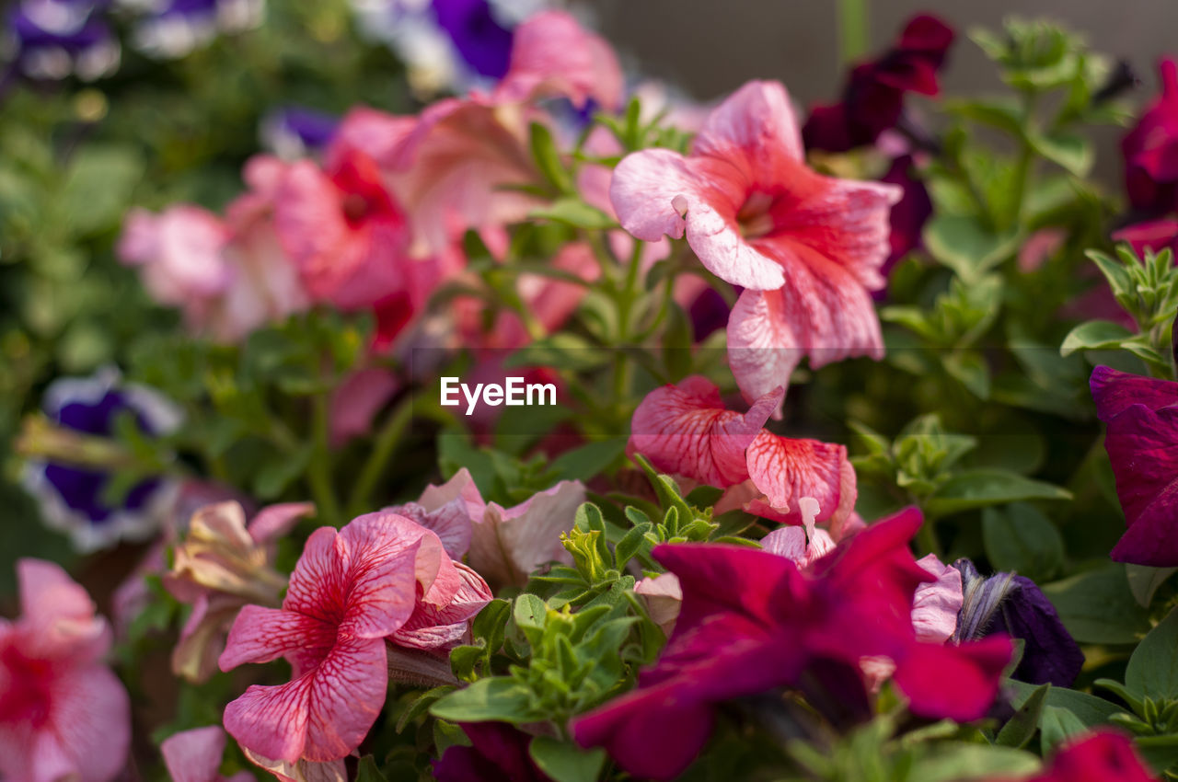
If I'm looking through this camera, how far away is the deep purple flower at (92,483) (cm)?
44.0

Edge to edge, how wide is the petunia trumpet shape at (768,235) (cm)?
5.8

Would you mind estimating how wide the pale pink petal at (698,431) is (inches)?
1.0

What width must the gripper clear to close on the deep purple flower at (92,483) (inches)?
2.3

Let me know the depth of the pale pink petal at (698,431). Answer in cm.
27.0

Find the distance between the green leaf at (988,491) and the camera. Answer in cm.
29.6

